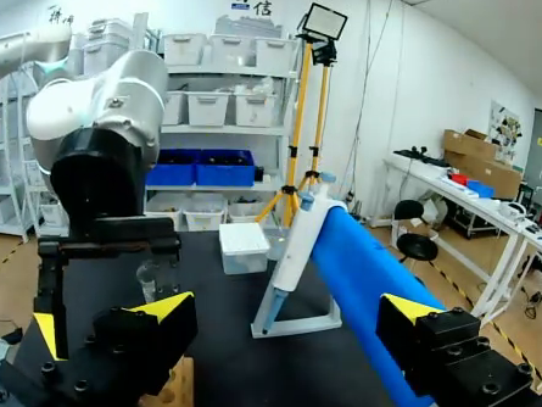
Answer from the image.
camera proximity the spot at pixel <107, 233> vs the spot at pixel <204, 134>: the spot at pixel <107, 233>
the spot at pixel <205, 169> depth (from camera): 1.71m
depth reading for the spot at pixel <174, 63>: 1.47m
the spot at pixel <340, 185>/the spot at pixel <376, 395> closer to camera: the spot at pixel <376, 395>
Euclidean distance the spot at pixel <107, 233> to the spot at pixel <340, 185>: 2.62m
